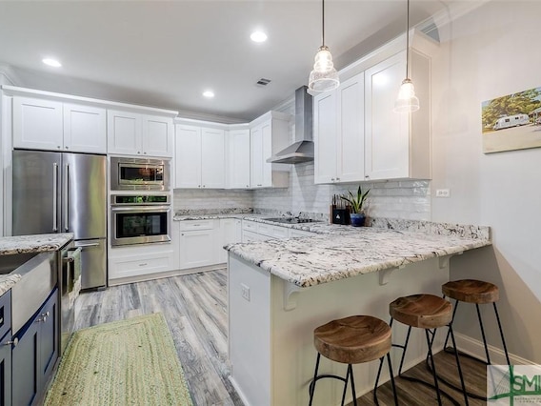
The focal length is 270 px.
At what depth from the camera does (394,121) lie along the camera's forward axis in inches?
91.5

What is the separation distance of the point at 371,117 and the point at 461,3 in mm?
1057

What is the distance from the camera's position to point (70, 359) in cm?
217

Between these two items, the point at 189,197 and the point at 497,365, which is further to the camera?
the point at 189,197

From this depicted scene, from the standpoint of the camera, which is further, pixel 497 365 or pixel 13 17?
pixel 13 17

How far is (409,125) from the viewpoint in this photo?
223 cm

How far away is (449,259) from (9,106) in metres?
5.11

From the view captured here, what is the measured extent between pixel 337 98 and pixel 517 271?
219 cm

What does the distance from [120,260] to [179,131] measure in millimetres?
2220

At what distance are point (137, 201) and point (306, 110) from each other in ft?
9.20

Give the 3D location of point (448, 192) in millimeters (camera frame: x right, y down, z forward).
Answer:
(1538, -87, 2265)

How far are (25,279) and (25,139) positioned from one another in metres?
2.90

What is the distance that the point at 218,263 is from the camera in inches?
187

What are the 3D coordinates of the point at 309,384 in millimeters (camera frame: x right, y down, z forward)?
(224, 1045, 1539)

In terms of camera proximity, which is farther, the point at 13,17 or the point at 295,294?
the point at 13,17

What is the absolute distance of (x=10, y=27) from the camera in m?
2.56

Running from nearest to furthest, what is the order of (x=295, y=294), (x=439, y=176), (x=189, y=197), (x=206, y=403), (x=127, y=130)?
(x=295, y=294) < (x=206, y=403) < (x=439, y=176) < (x=127, y=130) < (x=189, y=197)

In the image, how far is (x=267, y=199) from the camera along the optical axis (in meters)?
5.19

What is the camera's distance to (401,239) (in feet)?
6.69

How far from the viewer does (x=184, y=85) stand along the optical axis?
383cm

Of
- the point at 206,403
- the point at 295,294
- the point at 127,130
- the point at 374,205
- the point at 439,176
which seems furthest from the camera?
the point at 127,130

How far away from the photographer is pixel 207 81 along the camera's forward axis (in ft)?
12.1

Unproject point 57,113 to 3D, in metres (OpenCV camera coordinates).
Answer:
(-2.77, -1.16, 3.60)
